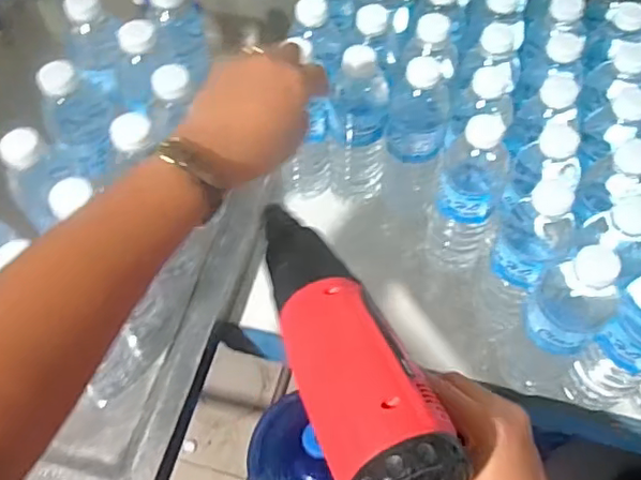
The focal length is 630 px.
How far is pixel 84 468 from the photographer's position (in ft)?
1.82

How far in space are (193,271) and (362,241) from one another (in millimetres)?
200

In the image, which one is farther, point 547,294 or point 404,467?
point 547,294

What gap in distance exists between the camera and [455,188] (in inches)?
23.31

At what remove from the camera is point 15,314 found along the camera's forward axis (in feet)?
0.89

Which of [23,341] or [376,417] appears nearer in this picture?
[23,341]

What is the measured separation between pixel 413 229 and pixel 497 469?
0.36 m

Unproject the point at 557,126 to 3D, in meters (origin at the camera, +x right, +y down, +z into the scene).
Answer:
(0.203, -0.096, 0.534)

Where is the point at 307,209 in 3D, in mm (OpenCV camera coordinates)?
(-16, -37, 754)

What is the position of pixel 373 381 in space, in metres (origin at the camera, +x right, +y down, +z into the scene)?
(0.031, 0.083, 0.364)

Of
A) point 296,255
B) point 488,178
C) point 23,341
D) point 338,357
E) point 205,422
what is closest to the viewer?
point 23,341

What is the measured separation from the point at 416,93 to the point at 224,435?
1072 mm

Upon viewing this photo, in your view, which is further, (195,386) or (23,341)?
(195,386)

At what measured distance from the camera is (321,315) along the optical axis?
15.96 inches

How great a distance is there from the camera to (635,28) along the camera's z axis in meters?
0.62

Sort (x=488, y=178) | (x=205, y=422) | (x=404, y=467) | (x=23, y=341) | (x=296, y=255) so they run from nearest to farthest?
(x=23, y=341)
(x=404, y=467)
(x=296, y=255)
(x=488, y=178)
(x=205, y=422)

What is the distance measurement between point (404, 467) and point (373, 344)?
80mm

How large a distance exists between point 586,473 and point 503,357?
92.7 cm

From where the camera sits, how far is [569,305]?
50.3 cm

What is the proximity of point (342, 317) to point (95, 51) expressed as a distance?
1.501 feet

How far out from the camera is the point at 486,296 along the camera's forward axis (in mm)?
665

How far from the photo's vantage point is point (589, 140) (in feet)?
2.04

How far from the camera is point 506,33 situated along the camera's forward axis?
61.1 centimetres
